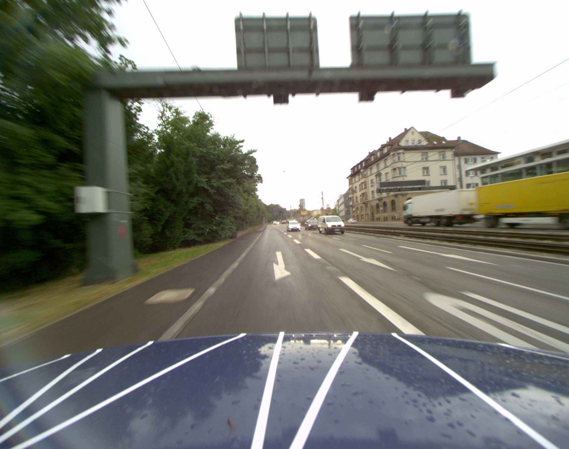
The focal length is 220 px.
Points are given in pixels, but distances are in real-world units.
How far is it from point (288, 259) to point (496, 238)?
12.6m

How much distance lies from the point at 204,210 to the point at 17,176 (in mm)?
10497

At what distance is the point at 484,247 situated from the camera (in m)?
9.93

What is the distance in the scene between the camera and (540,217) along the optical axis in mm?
16630

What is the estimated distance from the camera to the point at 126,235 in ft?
20.6

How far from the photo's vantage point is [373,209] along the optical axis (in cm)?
6071

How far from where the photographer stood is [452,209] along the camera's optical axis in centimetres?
2378

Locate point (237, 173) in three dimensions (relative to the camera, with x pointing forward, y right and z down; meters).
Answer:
(17.91, -3.90, -4.22)

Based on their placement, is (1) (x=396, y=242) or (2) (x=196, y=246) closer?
(1) (x=396, y=242)

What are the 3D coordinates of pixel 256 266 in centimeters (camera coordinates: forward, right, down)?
(810, -106, 158)

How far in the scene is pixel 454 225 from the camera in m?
23.9

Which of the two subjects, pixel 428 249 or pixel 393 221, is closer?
pixel 428 249

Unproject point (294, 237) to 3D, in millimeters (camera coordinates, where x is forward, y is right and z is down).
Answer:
(21762, 934, 1305)

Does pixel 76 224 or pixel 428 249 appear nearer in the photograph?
pixel 76 224

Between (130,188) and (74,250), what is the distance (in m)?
2.71

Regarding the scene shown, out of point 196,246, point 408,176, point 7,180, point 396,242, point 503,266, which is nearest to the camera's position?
point 7,180

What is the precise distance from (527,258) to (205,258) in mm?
12316

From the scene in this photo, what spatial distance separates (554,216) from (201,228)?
25.2 metres

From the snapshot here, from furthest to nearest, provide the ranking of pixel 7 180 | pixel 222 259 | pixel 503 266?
pixel 222 259
pixel 503 266
pixel 7 180

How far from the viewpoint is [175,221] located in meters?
13.2

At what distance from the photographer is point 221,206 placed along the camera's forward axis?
18627mm

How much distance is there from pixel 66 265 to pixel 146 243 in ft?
10.5

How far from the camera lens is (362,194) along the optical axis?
6557 cm
